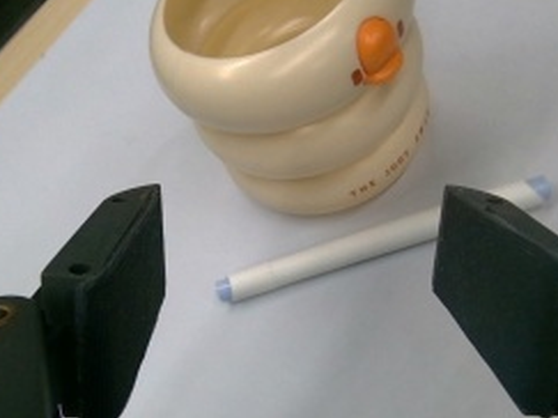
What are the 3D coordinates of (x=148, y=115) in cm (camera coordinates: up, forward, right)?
(5.9, 31.3, -8.3)

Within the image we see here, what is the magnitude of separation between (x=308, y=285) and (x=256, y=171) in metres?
0.059

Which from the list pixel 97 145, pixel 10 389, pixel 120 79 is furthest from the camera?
pixel 120 79

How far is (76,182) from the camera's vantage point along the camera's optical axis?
30.8cm

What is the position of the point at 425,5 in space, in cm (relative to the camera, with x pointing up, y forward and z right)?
(11.3, 27.8, 8.1)

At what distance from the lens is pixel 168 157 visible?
29.1 cm

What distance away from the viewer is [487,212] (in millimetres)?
93

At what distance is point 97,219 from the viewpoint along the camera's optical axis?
9.0 centimetres

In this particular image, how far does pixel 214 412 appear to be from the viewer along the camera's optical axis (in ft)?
0.695

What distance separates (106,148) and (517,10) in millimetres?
246

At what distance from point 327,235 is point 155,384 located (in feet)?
0.347

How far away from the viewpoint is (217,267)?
24.6 centimetres

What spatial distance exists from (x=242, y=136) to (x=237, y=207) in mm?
76

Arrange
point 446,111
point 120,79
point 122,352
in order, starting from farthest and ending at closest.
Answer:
1. point 120,79
2. point 446,111
3. point 122,352

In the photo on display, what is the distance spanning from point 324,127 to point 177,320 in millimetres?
121

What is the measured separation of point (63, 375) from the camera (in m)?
0.074

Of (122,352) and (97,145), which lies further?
(97,145)

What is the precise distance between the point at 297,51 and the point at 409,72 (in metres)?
0.057

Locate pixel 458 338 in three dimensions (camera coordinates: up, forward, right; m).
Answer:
(-0.051, 0.194, 0.070)

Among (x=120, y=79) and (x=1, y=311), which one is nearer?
(x=1, y=311)

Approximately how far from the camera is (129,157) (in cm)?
30.2

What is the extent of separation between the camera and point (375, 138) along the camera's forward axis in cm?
19.4

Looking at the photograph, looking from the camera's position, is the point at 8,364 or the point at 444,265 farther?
the point at 444,265
